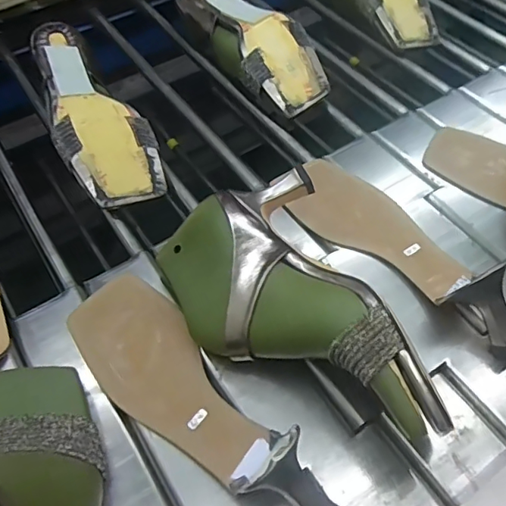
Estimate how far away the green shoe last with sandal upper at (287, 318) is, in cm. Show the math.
Edges: (264, 189), (422, 449)
Actual span: about 21.1 cm
Span in pixels = sqrt((422 - 264)^2 + (449 - 189)^2) = 304 px
Focal length: about 520 px
Distance from the camera = focal length * actual span / span in pixels = 520 * 21.1 / 304 = 36.1 cm
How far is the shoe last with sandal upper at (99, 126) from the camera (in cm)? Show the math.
Edges: (34, 30), (161, 196)
Actual span: about 20.9 cm
Span in pixels = sqrt((161 - 34)^2 + (196 - 30)^2) = 209 px
Distance from the camera = focal length * actual span / span in pixels = 520 * 20.9 / 209 = 52.0 cm
